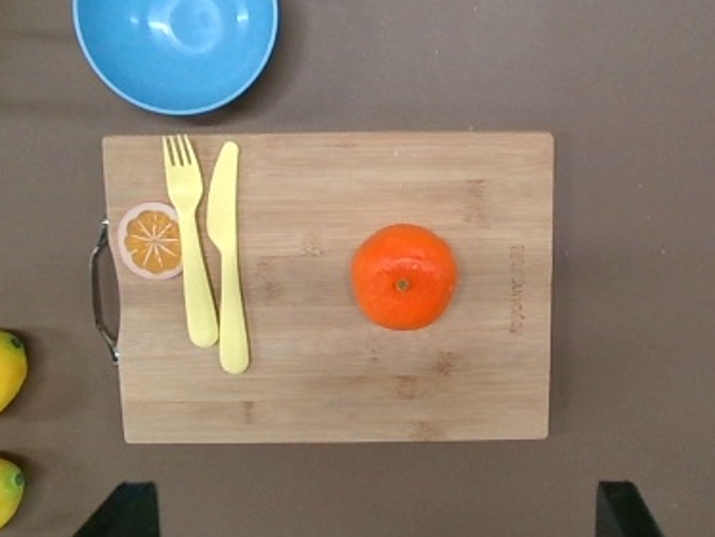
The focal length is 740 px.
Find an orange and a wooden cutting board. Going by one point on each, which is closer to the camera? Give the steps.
Orange: pixel (406, 272), depth ≈ 49.6 cm
Wooden cutting board: pixel (333, 377), depth ≈ 56.7 cm
Compare the depths: 49.6 < 56.7
Closer to the camera: orange
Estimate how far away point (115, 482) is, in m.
0.589
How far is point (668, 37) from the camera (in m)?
0.544
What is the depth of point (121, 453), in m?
0.586
